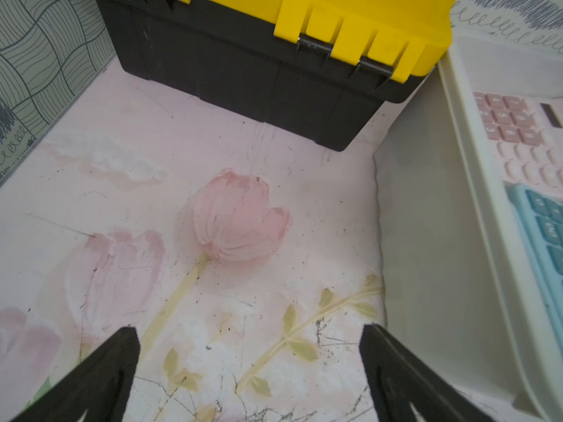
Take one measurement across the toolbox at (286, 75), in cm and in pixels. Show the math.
True size ~ 33.8 cm
Endpoints: (135, 75), (425, 75)
Size in pixels = 425 - 135 = 290 px
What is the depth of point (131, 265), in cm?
23.6
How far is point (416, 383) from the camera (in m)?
0.068
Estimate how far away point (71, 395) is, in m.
0.064
